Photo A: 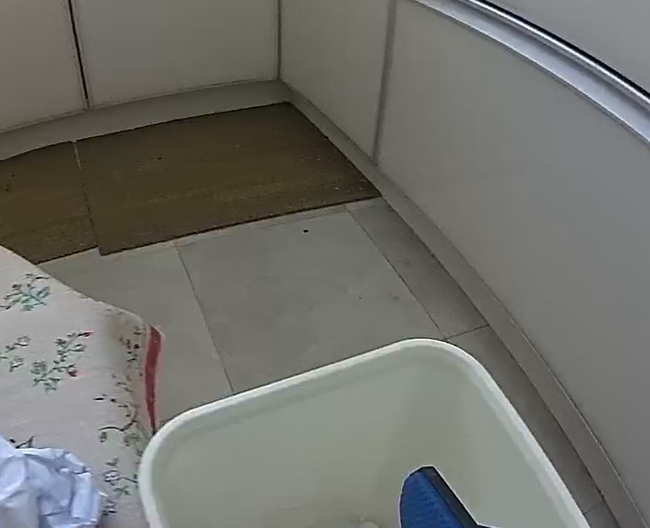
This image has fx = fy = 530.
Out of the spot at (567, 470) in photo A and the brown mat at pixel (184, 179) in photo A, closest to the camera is the spot at (567, 470) in photo A.
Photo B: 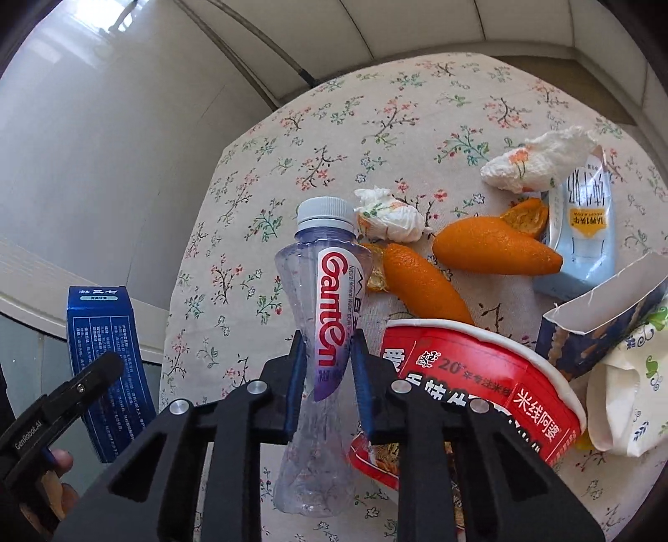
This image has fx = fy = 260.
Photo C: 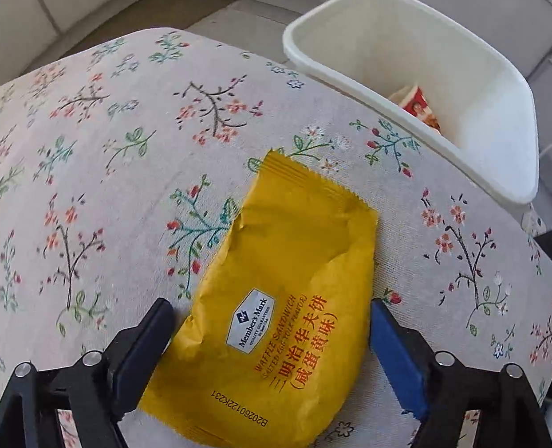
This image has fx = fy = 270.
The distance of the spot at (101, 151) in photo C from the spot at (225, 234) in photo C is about 9.6 cm.
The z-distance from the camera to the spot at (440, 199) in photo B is 17.5 cm.
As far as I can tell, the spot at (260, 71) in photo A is 107.2 cm from the camera.
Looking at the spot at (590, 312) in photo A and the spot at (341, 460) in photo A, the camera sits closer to the spot at (341, 460) in photo A.
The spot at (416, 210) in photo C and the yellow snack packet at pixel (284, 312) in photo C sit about 8.3 cm from each other.
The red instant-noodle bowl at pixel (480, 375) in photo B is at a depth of 9.3 cm.
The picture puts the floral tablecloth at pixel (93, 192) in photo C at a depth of 12.8 cm.
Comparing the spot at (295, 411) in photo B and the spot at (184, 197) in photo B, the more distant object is the spot at (184, 197) in photo B.
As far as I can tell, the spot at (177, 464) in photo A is 27.4 cm from the camera.
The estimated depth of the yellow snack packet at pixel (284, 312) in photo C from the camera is 10.5 cm.
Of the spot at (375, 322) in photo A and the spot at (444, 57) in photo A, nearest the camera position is the spot at (444, 57) in photo A.
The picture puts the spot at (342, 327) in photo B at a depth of 10.8 cm.
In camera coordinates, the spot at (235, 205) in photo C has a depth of 12.6 cm.
